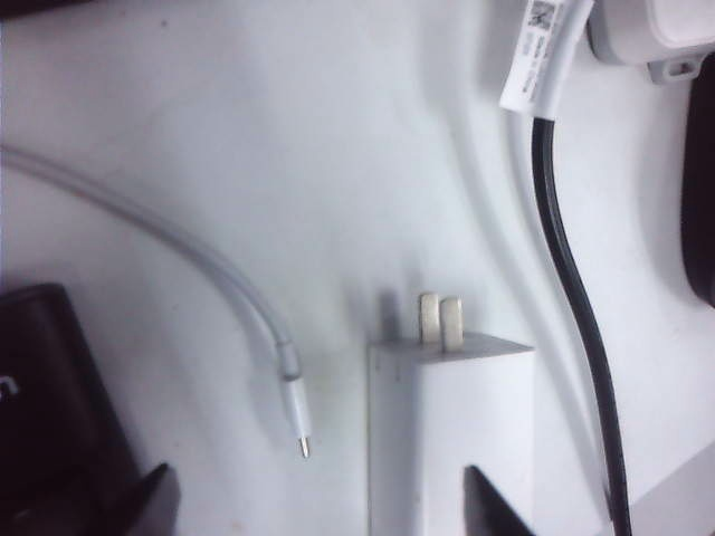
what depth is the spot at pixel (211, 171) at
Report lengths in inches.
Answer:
5.3 inches
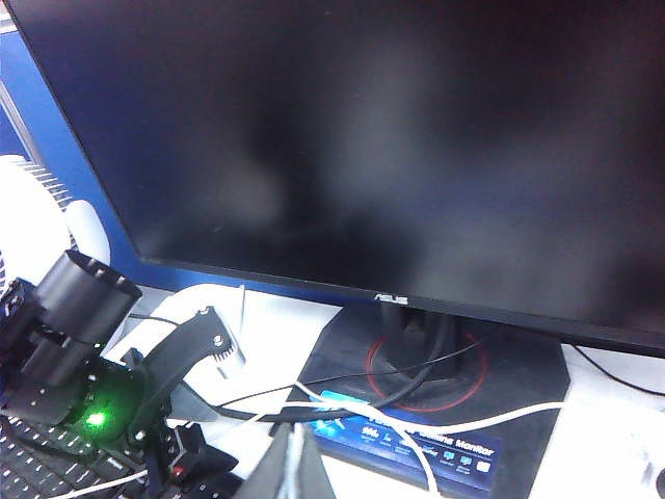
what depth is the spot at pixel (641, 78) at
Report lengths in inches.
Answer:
8.9 inches
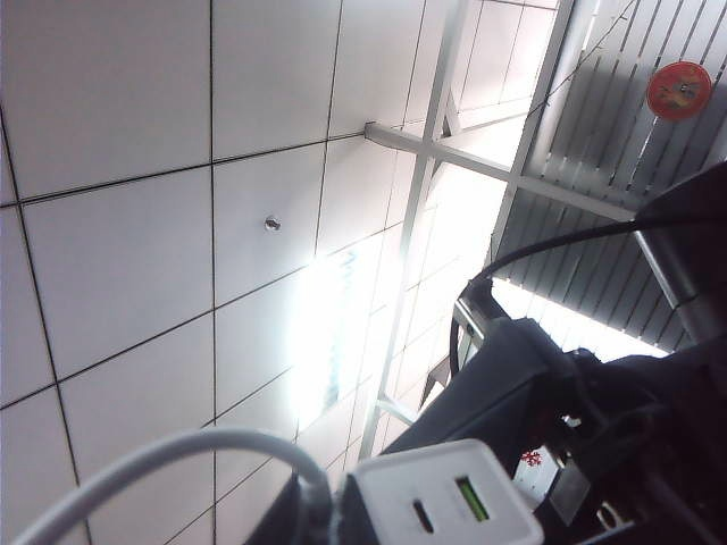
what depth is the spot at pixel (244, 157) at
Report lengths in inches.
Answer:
69.5 inches
